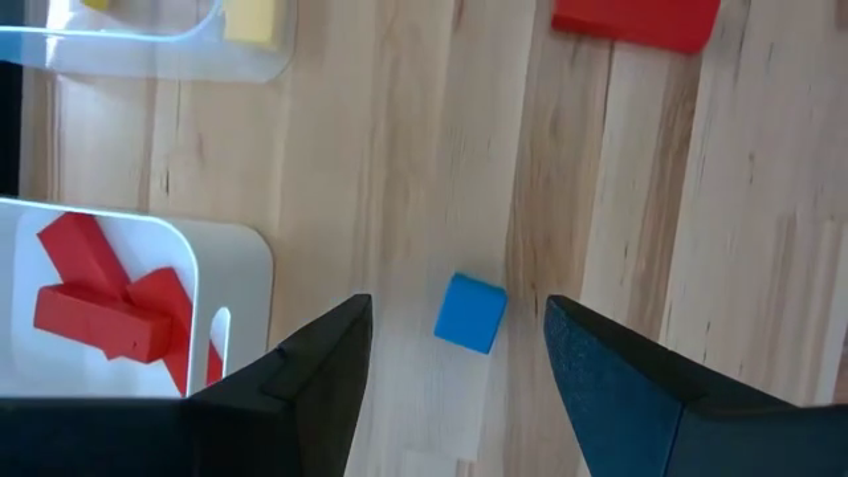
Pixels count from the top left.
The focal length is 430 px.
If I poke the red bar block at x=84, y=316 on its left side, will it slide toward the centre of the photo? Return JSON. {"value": "yes"}
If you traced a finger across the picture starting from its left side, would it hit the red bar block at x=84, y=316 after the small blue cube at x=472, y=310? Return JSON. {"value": "no"}
